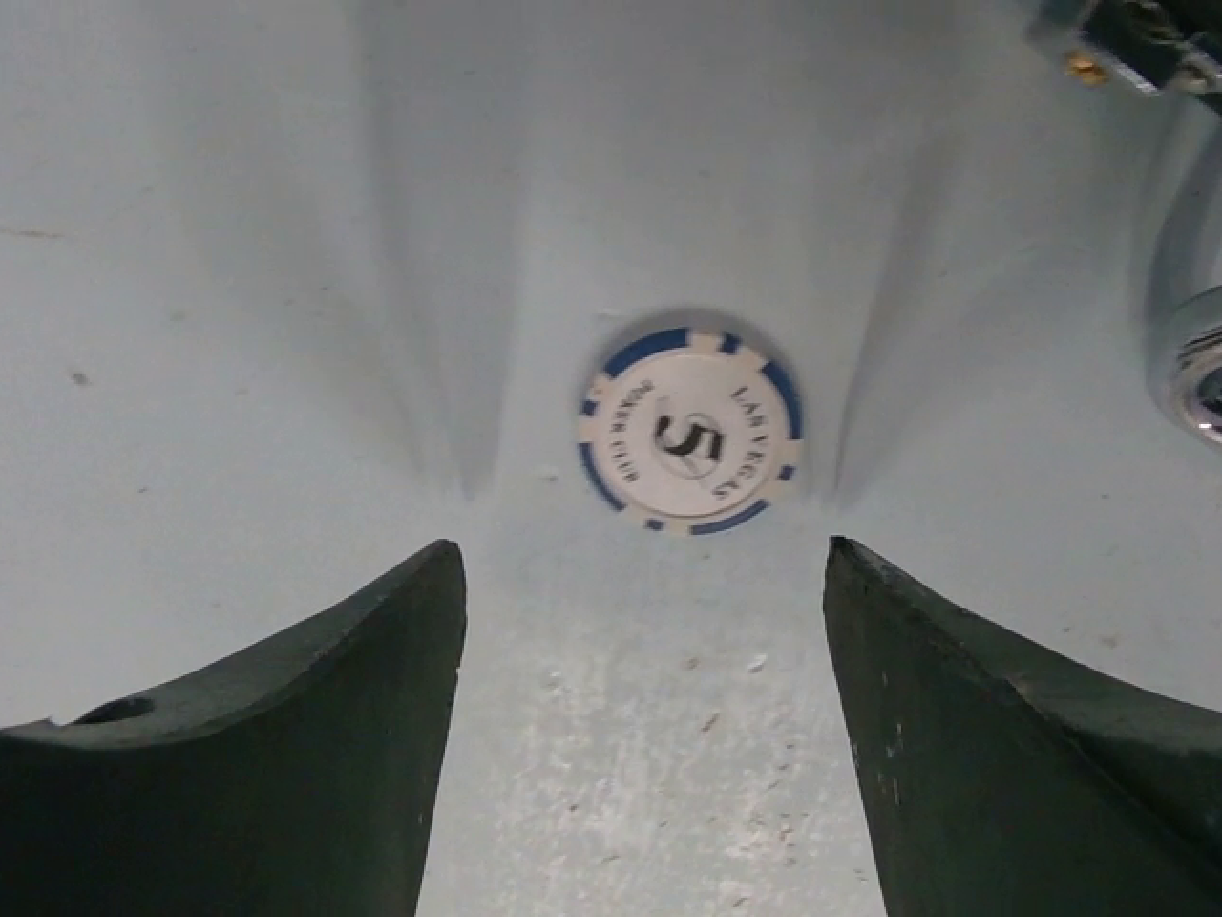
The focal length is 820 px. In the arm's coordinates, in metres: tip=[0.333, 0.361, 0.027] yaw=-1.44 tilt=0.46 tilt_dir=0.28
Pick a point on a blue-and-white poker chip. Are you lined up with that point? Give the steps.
Blue-and-white poker chip: at (692, 409)
Spot straight below the gripper: (647, 531)
Gap right in the picture: about 0.008 m
Gap up in the picture: about 0.025 m
Picture right, in the arm's axes = (cos(yaw), sin(yaw)) = (cos(-1.44), sin(-1.44)) = (0.130, -0.991)
Picture up, in the arm's axes = (-sin(yaw), cos(yaw)) = (0.991, 0.130)
Move = gap right * picture right + gap up * picture up = 0.008 * (0.130, -0.991) + 0.025 * (0.991, 0.130) = (0.026, -0.005) m
New position = tip + move = (0.333, 0.361) + (0.026, -0.005) = (0.359, 0.356) m
Distance to move = sqrt(0.026^2 + (-0.005)^2) = 0.026 m
Lined up (within 0.02 m)? 0.026 >= 0.02, so no
